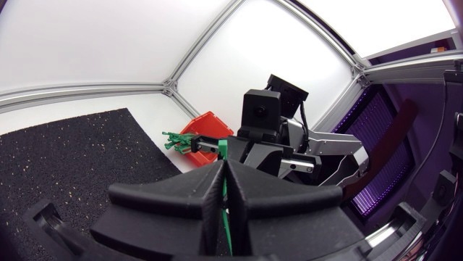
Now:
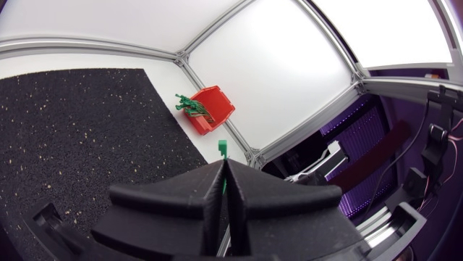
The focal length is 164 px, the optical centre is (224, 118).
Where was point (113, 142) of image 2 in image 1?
[99, 198]
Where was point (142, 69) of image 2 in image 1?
[126, 109]
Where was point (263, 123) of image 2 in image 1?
hidden
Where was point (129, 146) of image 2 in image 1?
hidden
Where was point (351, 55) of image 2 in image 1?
[347, 47]
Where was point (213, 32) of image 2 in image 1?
[197, 54]
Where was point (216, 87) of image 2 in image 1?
[209, 113]
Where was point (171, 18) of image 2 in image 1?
[147, 48]
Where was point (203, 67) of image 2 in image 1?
[194, 93]
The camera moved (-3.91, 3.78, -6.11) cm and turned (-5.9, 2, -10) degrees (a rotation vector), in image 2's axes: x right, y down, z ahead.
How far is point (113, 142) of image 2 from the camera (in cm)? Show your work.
In image 1: (99, 198)
Lens distortion: too large to triangulate
Depth ≈ 29.3 cm
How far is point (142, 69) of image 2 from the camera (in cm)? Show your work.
In image 1: (126, 109)
Lens distortion: too large to triangulate
Depth ≈ 53.5 cm
